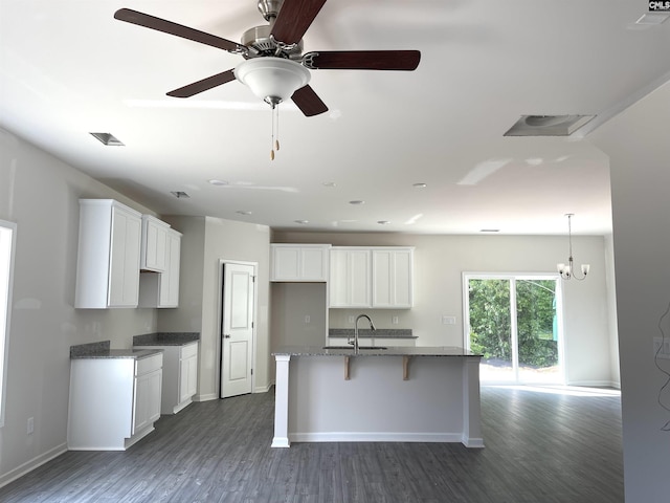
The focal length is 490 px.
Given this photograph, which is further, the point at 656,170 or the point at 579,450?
the point at 579,450

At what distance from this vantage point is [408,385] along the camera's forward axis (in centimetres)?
526

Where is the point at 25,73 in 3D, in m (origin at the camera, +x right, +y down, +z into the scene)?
(-1.81, -1.04, 2.89)

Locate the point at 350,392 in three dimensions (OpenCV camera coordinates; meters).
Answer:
(0.16, 1.49, 5.23)

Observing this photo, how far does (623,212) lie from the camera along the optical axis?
3373 mm

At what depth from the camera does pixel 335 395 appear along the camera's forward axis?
523 centimetres

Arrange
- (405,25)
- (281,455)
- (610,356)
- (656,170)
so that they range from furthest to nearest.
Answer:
(610,356) → (281,455) → (656,170) → (405,25)

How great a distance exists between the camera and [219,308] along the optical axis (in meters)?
7.56

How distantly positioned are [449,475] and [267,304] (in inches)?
186

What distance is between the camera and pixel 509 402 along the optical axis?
727 centimetres

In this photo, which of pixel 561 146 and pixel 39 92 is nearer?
pixel 39 92

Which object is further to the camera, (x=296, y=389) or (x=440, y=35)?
(x=296, y=389)

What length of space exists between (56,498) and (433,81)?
392 centimetres

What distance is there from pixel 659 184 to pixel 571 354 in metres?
6.63

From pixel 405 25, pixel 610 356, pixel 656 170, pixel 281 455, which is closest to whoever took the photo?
pixel 405 25

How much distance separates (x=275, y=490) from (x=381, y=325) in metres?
5.15

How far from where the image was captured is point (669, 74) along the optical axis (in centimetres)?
286

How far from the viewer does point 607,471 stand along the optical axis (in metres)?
4.35

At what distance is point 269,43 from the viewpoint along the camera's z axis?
206cm

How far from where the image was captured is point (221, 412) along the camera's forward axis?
653cm

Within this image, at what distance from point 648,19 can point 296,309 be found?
23.2ft

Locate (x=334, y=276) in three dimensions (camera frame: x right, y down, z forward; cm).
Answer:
(-1, 43, 855)

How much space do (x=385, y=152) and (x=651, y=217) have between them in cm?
207
